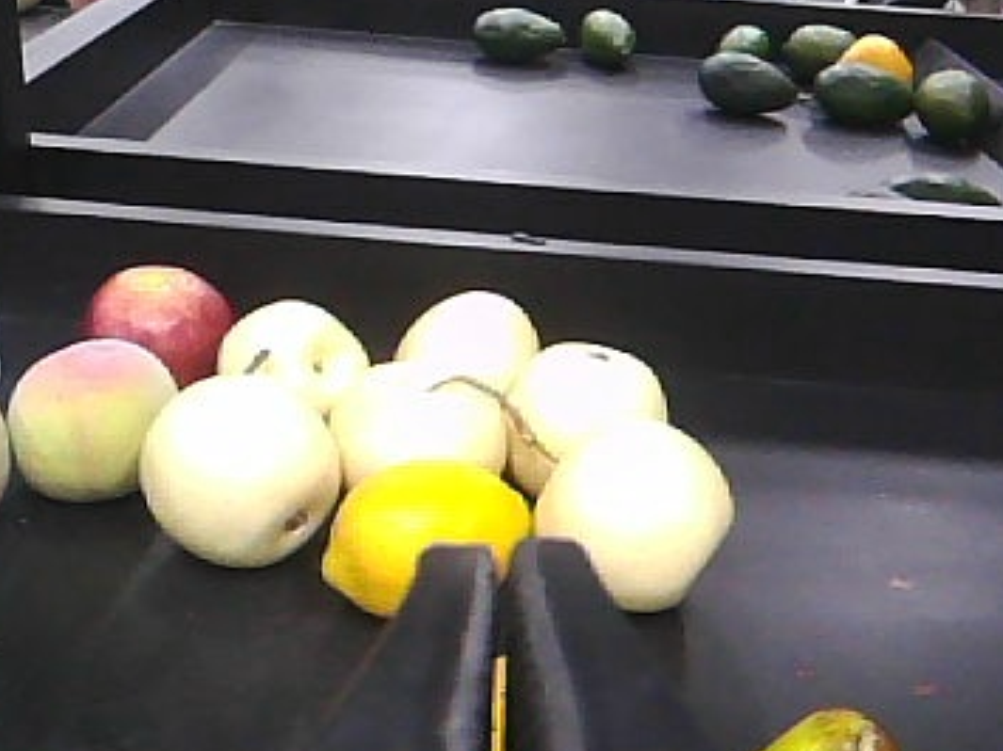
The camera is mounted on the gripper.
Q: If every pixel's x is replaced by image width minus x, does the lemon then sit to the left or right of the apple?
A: left
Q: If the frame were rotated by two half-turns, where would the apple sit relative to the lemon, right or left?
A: left
